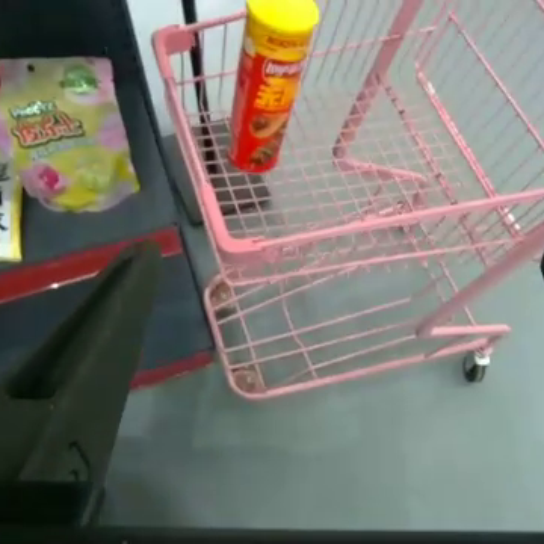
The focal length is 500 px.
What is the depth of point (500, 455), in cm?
114.4
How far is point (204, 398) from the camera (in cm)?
110.0
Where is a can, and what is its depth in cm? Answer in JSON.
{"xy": [280, 35], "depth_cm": 45.5}
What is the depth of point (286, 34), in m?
0.456
